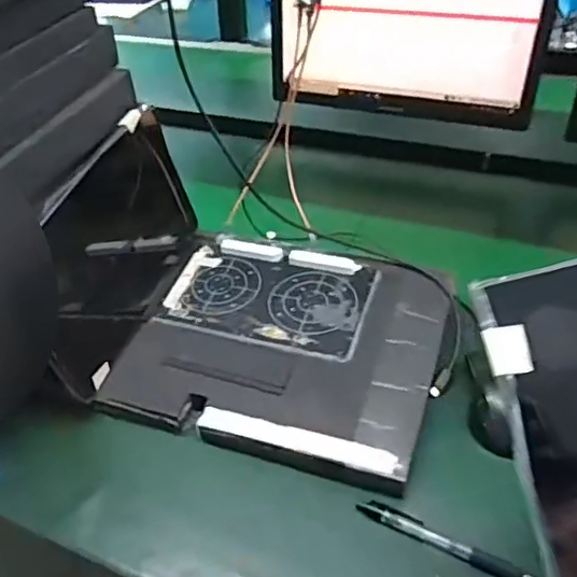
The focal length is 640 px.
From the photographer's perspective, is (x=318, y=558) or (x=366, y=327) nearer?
(x=318, y=558)

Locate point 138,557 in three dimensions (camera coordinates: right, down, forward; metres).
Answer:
(-0.121, 0.216, 0.508)

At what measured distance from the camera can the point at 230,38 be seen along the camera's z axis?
1.295 meters

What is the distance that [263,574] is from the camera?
1.630 ft

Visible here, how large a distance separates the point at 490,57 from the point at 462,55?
3.7 cm

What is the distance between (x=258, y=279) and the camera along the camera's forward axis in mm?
699

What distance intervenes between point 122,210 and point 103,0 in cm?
100.5

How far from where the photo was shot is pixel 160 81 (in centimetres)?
134.4

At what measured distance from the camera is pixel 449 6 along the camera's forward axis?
0.850m

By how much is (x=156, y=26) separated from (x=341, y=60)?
83.0cm

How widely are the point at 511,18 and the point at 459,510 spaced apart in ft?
1.968

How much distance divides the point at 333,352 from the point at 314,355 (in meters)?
0.018

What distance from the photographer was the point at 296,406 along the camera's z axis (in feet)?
1.882

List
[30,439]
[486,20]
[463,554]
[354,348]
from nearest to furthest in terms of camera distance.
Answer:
[463,554], [30,439], [354,348], [486,20]

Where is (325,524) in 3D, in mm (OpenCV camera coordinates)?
(28, 189, 519)

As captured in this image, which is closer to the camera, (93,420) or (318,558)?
(318,558)

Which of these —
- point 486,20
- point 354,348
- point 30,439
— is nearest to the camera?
point 30,439

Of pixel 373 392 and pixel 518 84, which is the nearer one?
pixel 373 392

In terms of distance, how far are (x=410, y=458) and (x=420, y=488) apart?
26 mm

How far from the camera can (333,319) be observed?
0.647m

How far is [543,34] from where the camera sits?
0.802m

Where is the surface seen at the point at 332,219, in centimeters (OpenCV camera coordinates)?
(5.4, -8.9, 83.3)

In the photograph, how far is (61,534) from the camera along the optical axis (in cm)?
51.4
